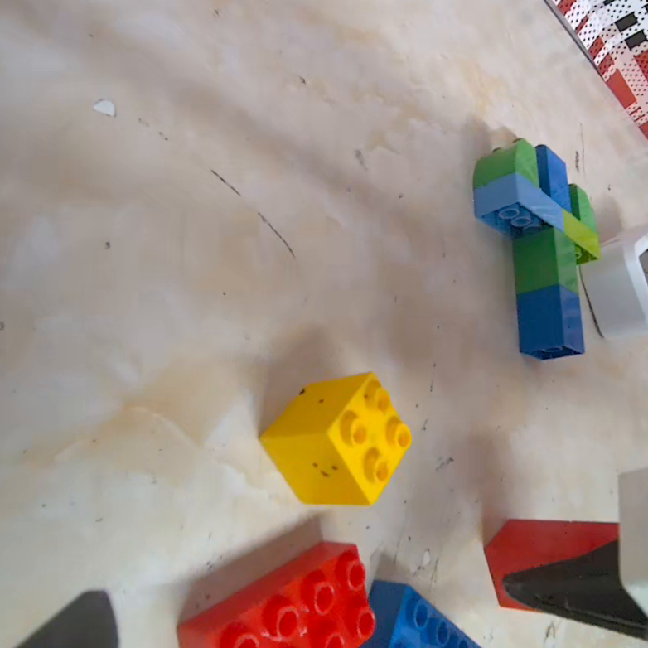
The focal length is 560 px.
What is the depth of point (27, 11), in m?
0.175
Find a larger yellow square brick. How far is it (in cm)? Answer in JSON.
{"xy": [336, 442], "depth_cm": 18.5}
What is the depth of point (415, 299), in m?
0.298
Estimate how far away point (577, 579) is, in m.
0.213
